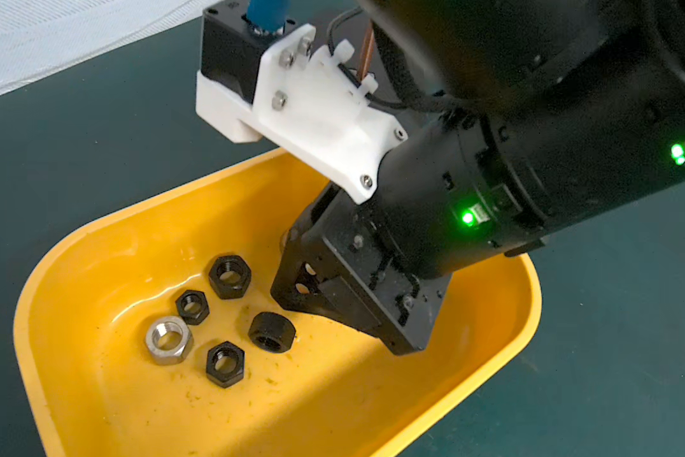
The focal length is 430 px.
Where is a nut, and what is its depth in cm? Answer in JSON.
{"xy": [225, 359], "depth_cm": 25.0}
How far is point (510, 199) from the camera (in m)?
0.146
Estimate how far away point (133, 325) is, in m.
0.254
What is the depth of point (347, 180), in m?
0.172
